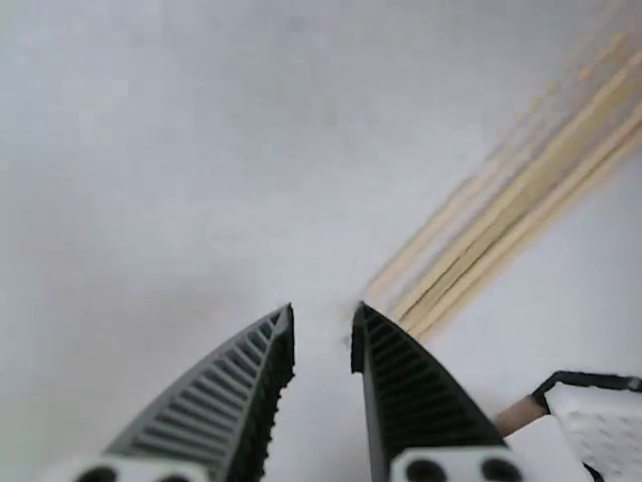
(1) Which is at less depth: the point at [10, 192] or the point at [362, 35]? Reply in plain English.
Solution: Between the point at [10, 192] and the point at [362, 35], the one closer to the camera is the point at [362, 35].
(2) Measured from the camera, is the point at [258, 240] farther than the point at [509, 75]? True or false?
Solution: true
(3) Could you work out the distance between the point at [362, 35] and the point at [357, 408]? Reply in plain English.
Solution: The distance of the point at [362, 35] from the point at [357, 408] is about 6.6 in.
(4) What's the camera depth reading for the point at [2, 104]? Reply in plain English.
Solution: The picture puts the point at [2, 104] at a depth of 7.6 in.
